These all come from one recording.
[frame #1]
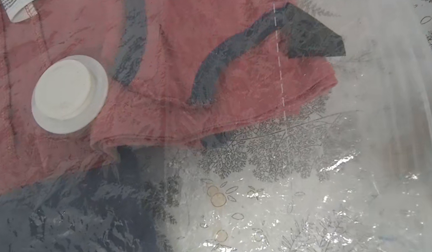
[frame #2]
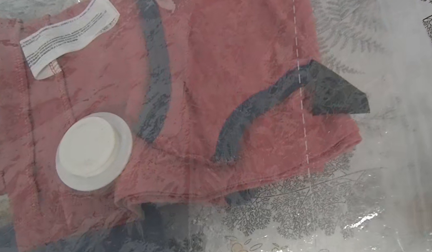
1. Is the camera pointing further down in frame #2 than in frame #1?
No
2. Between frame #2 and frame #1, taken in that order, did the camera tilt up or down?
Down
